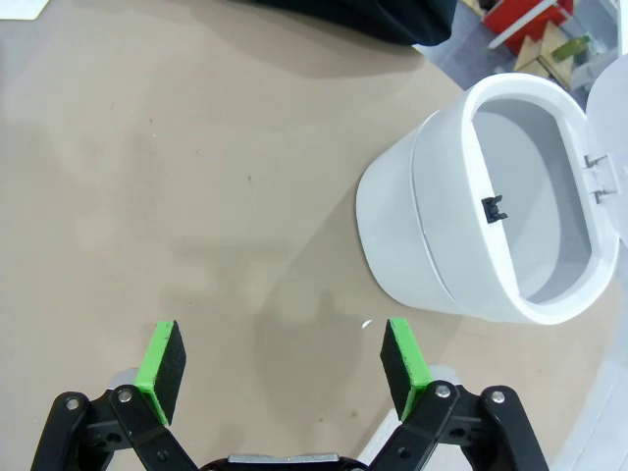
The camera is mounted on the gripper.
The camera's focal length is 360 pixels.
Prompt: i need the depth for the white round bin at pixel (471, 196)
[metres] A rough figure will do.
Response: approx. 0.14m

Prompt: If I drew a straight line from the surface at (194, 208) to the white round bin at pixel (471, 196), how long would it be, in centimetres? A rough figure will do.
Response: approx. 18cm

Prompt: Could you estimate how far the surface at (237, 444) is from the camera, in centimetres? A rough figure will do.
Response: approx. 23cm

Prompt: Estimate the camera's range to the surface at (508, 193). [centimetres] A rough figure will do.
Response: approx. 26cm

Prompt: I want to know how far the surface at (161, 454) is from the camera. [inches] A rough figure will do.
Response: approx. 3in

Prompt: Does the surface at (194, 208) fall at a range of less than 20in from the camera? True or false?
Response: true

